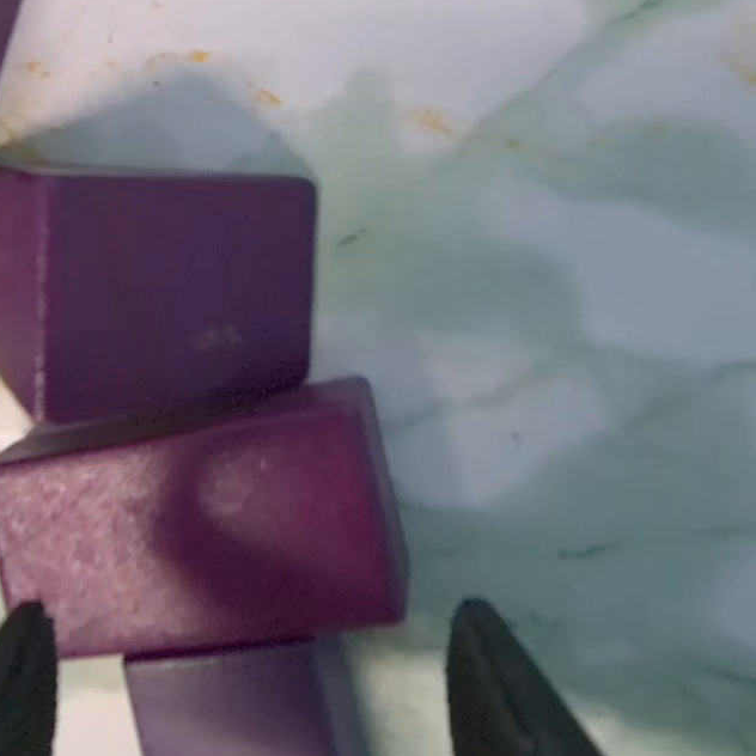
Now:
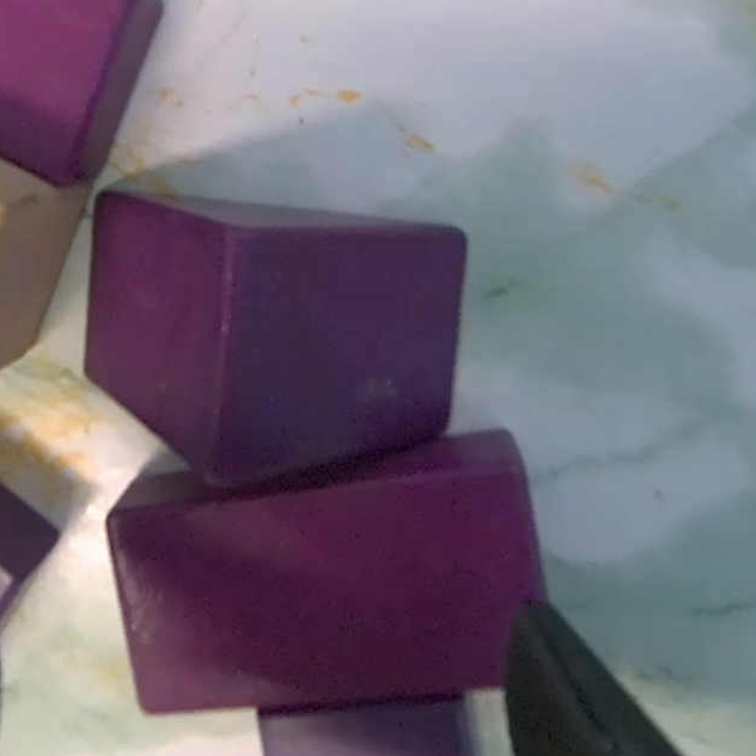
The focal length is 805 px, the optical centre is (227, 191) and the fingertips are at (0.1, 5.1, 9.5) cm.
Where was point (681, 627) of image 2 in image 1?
[546, 571]
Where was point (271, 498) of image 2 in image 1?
[123, 446]
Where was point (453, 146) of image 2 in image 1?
[299, 98]
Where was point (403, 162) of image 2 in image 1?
[254, 117]
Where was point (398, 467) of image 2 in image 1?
[246, 413]
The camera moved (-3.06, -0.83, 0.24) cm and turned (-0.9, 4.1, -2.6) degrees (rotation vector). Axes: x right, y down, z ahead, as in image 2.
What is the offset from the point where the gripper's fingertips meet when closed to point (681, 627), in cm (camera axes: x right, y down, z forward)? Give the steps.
Match in image 1: (546, 571)
Lens distortion: small
With the camera's turn undone = (546, 571) rotated by (0.9, -4.1, 2.6) degrees = (463, 559)
Parallax in x = 463 - 681 = -218 px
Pixels from centre = 463 - 227 = 236 px
Depth = (focal length × move right - pixels from centre × move ahead) / parallax = (805 × (-3.06) - 236 × 0.24) / (-218) = (-2463.3 - 56.64) / (-218) = -2519.94 / (-218) = 11.6 cm
Right of the camera ≈ 6.5 cm
Down from the camera ≈ 5.9 cm
From the fingertips = (right, down, depth) - fingertips = (6.5, 5.9, 11.6) - (0.1, 5.1, 9.5) = (6.4, 0.8, 2.1) cm
Between the fingers? no
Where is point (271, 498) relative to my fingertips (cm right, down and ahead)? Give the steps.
Match in image 1: (123, 446)
Lens distortion: small
With the camera's turn undone = (123, 446) rotated by (0.9, -4.1, 2.6) degrees = (53, 429)
Parallax in x = 53 - 271 = -218 px
Pixels from centre = 53 - 227 = -174 px
Depth = (focal length × move right - pixels from centre × move ahead) / parallax = (805 × (-3.06) - (-174) × 0.24) / (-218) = (-2463.3 - (-41.76)) / (-218) = -2421.54 / (-218) = 11.1 cm
Right of the camera ≈ 0.6 cm
Down from the camera ≈ 4.0 cm
From the fingertips = (right, down, depth) - fingertips = (0.6, 4.0, 11.1) - (0.1, 5.1, 9.5) = (0.5, -1.1, 1.6) cm
Between the fingers? no
